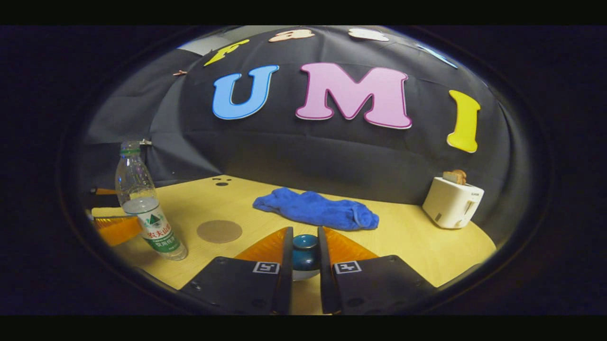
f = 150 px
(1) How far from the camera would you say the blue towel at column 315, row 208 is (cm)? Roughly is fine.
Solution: Looks like 38 centimeters.
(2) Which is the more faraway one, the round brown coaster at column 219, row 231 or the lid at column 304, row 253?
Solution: The round brown coaster.
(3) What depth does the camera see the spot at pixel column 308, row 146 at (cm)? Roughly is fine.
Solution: 46 centimeters or so.
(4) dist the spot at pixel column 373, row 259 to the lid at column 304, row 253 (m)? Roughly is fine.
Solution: Estimated: 0.06 meters.
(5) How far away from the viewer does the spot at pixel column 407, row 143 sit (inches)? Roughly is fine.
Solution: Roughly 14 inches from the viewpoint.
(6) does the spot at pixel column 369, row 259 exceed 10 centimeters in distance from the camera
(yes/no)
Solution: No
